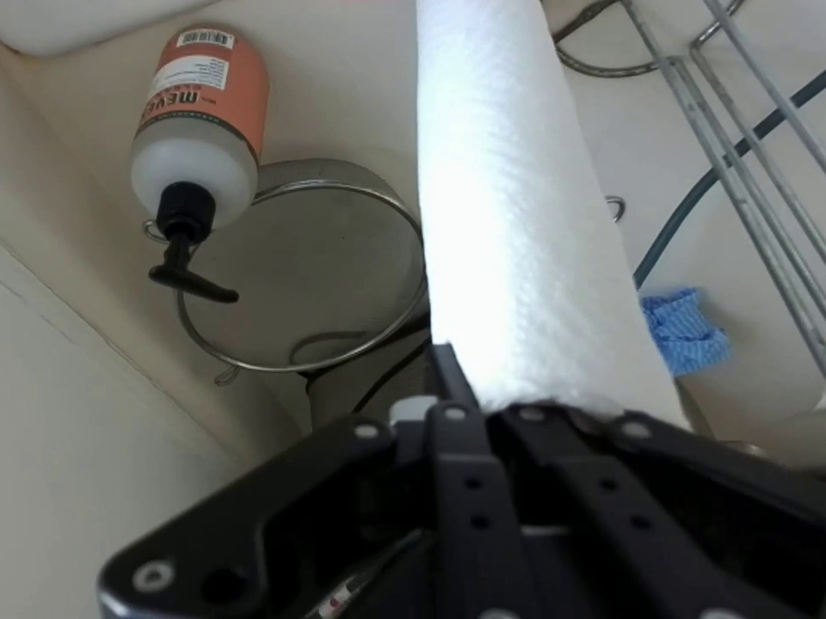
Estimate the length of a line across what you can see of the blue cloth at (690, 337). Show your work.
Physical span ≈ 7.3 cm
Opposite edges: (667, 291), (705, 367)
Span in the image = √((705 − 667)² + (367 − 291)²) = 85 px
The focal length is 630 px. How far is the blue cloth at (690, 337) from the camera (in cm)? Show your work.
Depth = focal length × physical span ÷ span in the image = 630 × 7.3 ÷ 85 = 54.1 cm
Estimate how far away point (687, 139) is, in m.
0.438
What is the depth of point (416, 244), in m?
0.466
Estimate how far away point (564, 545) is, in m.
0.093
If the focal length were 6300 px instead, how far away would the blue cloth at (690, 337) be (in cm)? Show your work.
Depth = focal length × physical span ÷ span in the image = 6300 × 7.3 ÷ 85 = 541.1 cm
